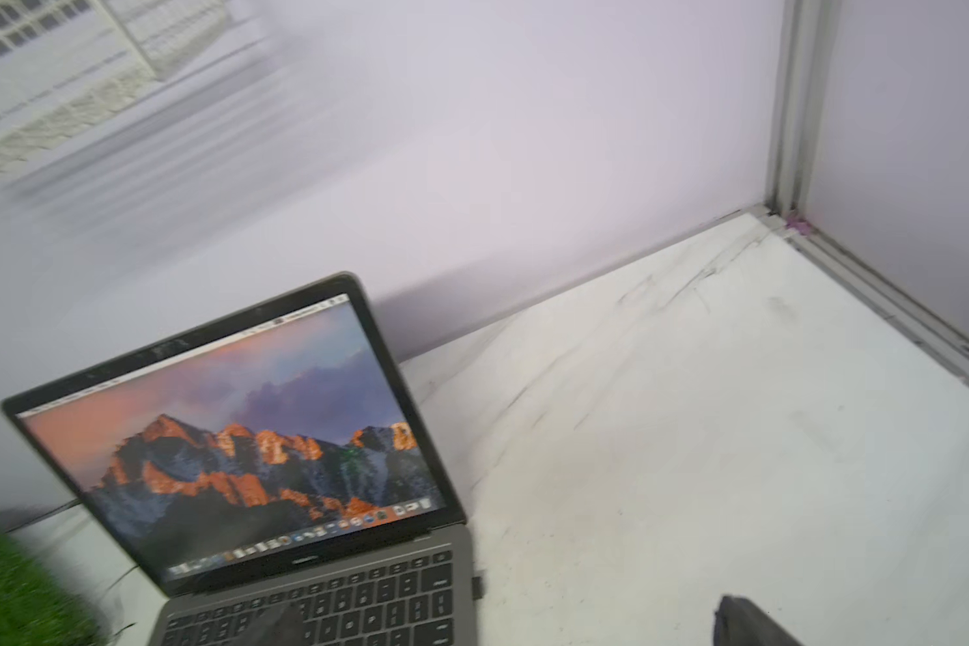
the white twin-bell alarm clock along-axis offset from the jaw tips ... not in frame
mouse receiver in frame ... yes
